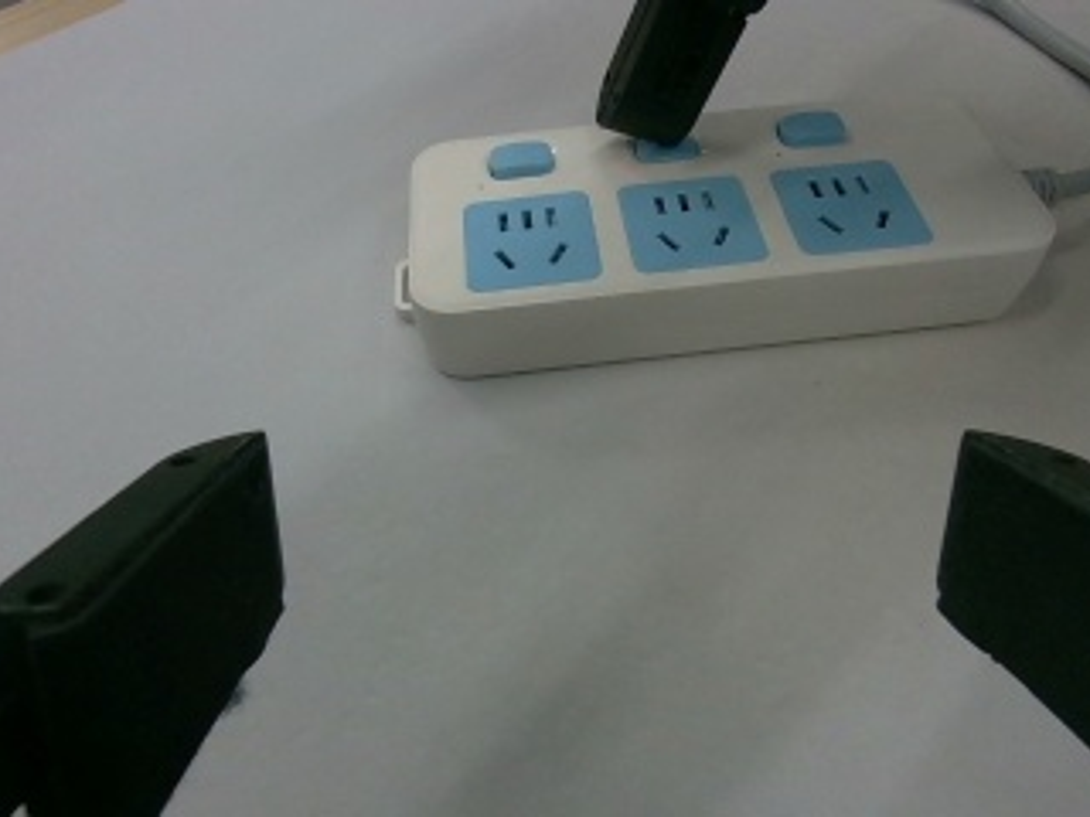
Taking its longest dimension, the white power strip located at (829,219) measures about six inches.
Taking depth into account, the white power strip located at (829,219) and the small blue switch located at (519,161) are three inches apart.
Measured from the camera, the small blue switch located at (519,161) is eight inches away.
